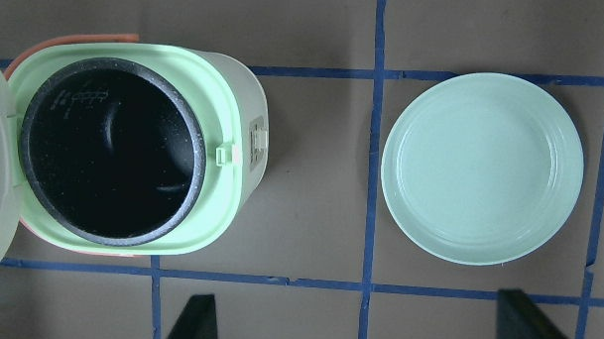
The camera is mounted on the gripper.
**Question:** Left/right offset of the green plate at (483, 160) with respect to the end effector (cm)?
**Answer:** right by 15.8

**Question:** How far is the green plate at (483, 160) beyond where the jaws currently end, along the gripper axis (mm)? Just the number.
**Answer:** 320

